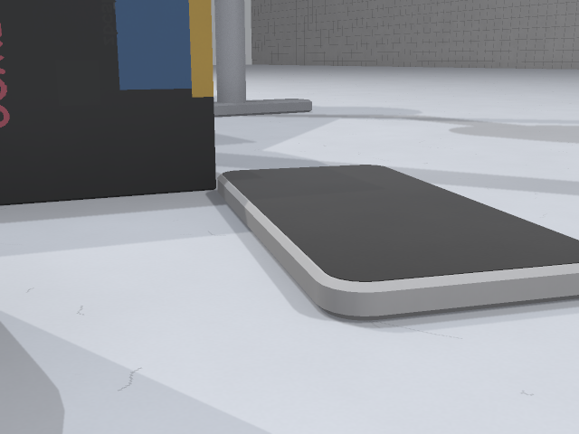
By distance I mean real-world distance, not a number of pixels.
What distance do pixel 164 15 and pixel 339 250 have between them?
13.9 cm

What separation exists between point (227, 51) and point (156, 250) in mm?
450

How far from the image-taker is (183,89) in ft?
0.860

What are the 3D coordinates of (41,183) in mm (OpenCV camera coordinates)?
(-91, -12, 250)

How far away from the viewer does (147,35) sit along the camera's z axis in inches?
9.96

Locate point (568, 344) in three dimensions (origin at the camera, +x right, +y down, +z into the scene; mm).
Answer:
(52, 24, 127)

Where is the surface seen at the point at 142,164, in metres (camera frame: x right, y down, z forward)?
(-0.056, -0.020, 0.262)

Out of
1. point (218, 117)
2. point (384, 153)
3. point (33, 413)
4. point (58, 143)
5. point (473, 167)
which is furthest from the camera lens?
point (218, 117)

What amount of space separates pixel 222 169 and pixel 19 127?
0.344 ft

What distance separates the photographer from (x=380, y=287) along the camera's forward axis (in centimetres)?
13.6

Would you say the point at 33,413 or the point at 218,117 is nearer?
the point at 33,413

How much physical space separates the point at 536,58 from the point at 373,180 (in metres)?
3.060

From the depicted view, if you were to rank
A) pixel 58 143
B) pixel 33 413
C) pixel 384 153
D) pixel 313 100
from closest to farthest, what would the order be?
pixel 33 413
pixel 58 143
pixel 384 153
pixel 313 100

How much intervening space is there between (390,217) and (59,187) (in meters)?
0.129

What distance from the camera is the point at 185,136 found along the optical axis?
10.48 inches

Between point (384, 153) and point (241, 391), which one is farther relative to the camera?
point (384, 153)

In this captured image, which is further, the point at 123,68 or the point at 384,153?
the point at 384,153

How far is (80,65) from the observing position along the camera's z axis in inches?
9.71

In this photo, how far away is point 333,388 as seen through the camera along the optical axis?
11.0cm

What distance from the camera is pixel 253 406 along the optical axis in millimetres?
105

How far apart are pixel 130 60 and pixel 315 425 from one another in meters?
0.188

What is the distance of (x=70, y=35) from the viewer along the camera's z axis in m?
0.243

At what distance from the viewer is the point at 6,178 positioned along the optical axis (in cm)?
24.5
